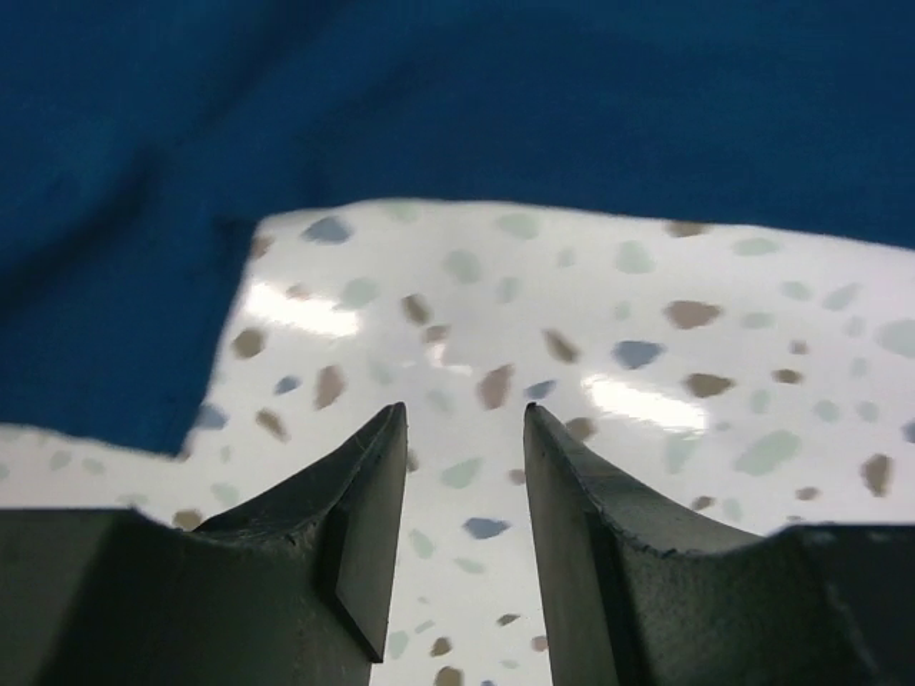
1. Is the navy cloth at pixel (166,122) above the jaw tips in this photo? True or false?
True.
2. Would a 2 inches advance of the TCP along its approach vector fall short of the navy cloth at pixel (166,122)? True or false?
true
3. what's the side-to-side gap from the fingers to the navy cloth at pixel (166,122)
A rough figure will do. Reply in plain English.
Laterally, the navy cloth at pixel (166,122) lies away from the gripper tips by 11 centimetres left.
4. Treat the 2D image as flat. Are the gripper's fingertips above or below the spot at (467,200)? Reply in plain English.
The gripper's fingertips appear below the spot at (467,200) in the 2D image.
